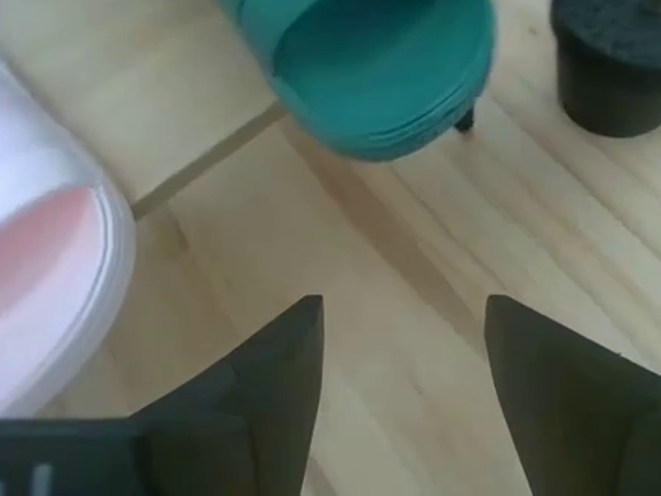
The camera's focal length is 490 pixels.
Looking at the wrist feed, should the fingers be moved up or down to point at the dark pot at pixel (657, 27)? Up
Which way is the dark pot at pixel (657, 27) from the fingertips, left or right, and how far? Right: 15.9 cm
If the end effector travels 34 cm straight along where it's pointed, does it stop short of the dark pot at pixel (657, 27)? Nope
